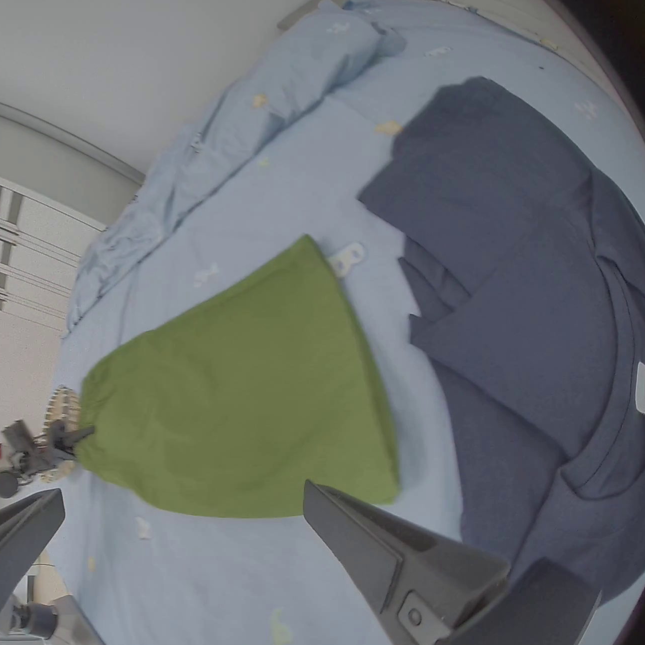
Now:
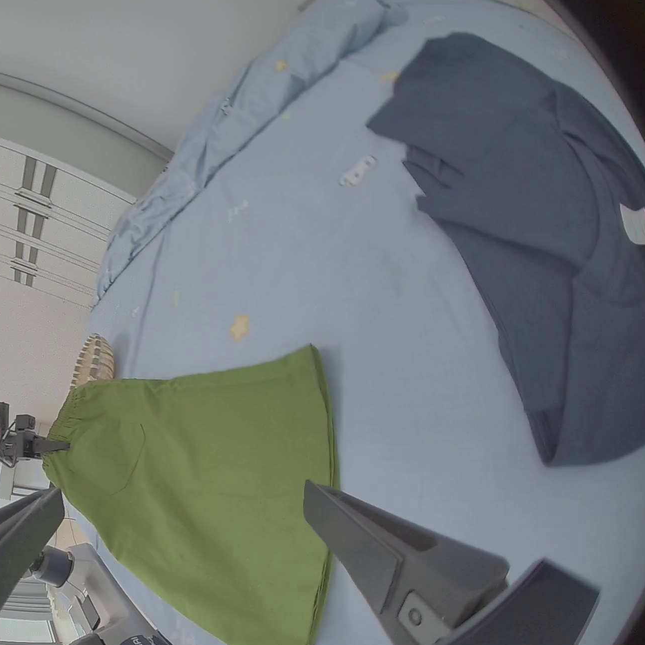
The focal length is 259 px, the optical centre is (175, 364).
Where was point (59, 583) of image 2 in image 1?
[47, 636]
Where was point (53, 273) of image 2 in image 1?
[23, 298]
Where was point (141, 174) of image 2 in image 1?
[112, 199]
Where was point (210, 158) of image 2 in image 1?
[178, 202]
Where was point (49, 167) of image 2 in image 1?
[15, 194]
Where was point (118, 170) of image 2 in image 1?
[87, 196]
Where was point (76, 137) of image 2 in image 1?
[44, 161]
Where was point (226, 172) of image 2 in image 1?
[195, 220]
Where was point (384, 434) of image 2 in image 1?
[337, 575]
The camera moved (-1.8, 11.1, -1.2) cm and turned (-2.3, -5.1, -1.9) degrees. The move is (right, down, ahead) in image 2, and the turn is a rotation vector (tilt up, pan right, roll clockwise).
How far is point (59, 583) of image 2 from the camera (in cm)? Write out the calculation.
Same point in image 1: (47, 636)
Lens distortion: too large to triangulate
Depth by eye ~ 43.3 cm
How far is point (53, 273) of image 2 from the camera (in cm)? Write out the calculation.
Same point in image 1: (23, 298)
Lens distortion: too large to triangulate
Depth by eye ~ 206.1 cm
